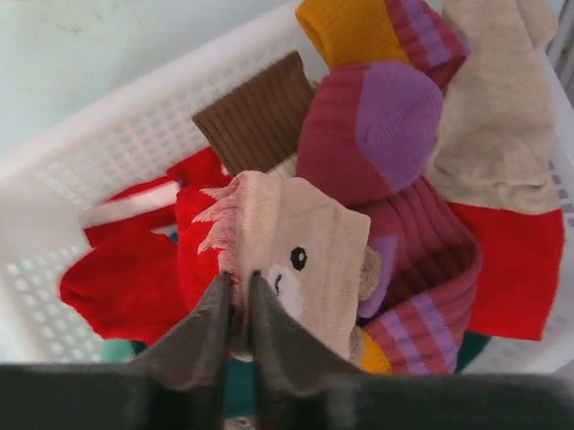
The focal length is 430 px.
**Is the white basket seen at (114, 145) inside the sphere of radius 30 centimeters centered on the gripper fingertips?
[A] Yes
[B] No**
A

**Which side of the frame should the red sock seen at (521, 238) be slid toward to align with the gripper?
[A] left
[B] right**
A

**In the image, to move the red sock to the white basket seen at (114, 145), is the direction down or up?
[A] up
[B] down**
A

**i'm wondering: would 8 centimeters forward take the fingertips past the red sock?
[A] No
[B] Yes**
B

